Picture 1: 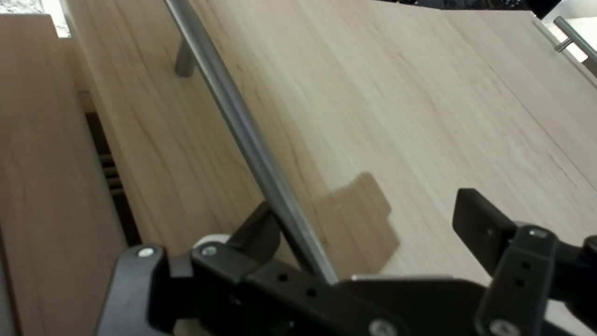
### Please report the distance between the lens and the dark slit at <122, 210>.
Roughly 18 centimetres.

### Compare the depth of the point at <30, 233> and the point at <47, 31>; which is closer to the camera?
The point at <30, 233>.

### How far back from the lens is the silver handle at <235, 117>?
Roughly 15 centimetres.

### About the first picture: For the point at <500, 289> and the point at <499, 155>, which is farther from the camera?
The point at <499, 155>.

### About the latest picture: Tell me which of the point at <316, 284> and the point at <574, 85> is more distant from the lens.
The point at <574, 85>.

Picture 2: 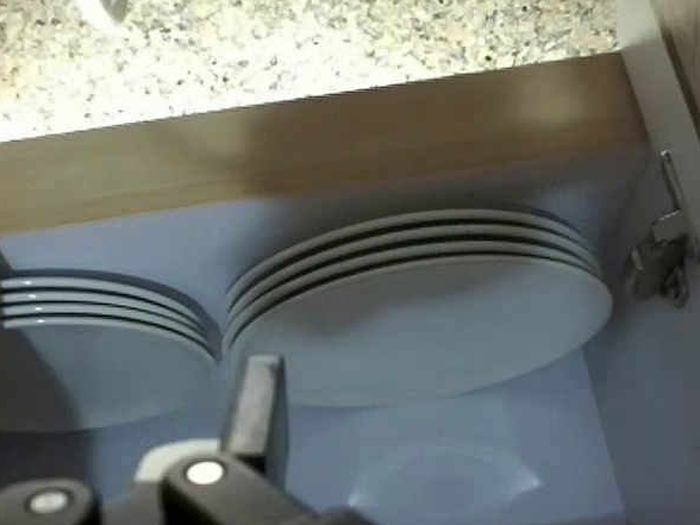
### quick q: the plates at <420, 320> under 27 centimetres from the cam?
Nope.

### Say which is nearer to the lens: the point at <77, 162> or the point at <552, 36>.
The point at <77, 162>.

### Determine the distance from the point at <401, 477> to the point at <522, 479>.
Roughly 10 centimetres.

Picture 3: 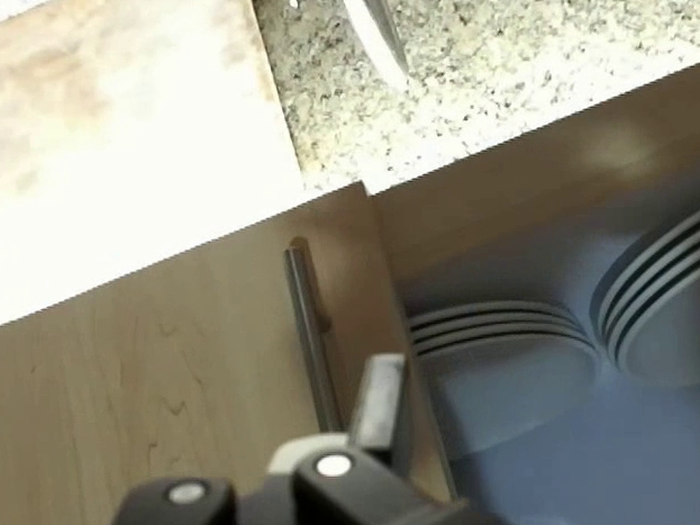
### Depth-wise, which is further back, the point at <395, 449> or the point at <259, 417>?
The point at <259, 417>.

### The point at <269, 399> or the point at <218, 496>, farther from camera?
The point at <269, 399>.

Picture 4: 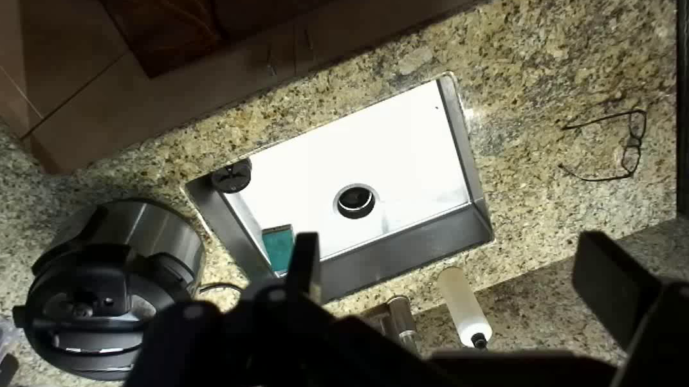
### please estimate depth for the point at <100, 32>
Roughly 86 centimetres.

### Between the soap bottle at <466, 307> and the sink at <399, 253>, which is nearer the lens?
The soap bottle.

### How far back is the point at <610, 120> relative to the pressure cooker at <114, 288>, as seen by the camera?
Roughly 23 centimetres.

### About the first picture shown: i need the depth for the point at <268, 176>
Roughly 14 centimetres.

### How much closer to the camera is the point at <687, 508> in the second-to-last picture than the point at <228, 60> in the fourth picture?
30 centimetres.

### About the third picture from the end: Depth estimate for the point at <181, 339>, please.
Roughly 58 centimetres.

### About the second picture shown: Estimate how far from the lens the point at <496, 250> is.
Roughly 51 centimetres.

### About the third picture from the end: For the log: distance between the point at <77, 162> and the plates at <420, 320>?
Roughly 23 centimetres.

